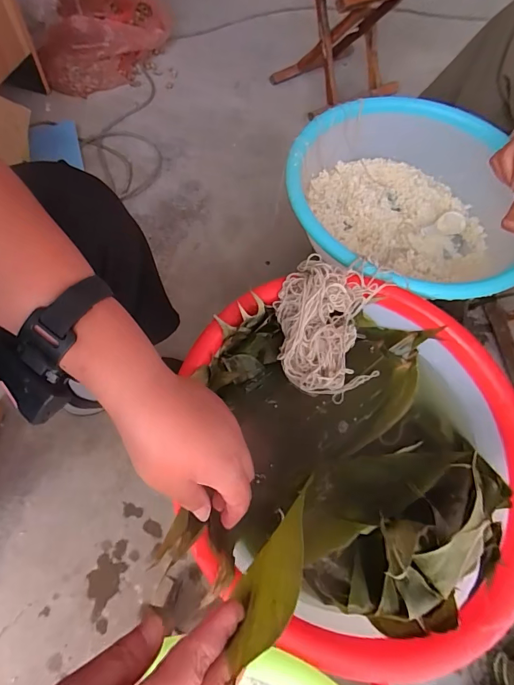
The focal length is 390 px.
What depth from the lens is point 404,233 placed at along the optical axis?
63.2cm

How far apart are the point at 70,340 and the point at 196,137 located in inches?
39.08

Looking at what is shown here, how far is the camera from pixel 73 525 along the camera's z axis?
0.67m

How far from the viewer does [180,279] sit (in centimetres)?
88.1

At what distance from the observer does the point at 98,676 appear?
0.23 meters

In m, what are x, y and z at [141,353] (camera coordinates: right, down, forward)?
(-0.084, 0.005, 0.277)

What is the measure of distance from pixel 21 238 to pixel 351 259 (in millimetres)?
369

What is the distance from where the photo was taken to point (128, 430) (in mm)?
273

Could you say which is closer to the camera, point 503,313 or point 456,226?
point 456,226

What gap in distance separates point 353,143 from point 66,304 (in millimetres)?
583

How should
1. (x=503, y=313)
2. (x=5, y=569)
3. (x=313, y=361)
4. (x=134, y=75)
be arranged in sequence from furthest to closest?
(x=134, y=75) → (x=503, y=313) → (x=5, y=569) → (x=313, y=361)

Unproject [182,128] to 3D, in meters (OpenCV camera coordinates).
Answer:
(-0.221, -0.640, 1.061)

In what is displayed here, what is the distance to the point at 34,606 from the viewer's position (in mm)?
623

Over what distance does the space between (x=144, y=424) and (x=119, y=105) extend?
1168mm

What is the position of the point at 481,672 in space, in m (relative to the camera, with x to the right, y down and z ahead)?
(0.308, 0.453, 0.667)

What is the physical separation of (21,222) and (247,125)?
0.96 metres

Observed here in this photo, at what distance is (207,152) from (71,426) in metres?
0.80

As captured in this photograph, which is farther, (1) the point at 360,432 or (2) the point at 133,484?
(2) the point at 133,484

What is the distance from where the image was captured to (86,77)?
1014mm

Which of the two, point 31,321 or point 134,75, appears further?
point 134,75

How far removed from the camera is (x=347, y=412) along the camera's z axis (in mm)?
485

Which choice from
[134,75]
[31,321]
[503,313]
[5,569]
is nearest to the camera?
[31,321]

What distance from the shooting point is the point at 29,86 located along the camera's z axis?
3.500 feet
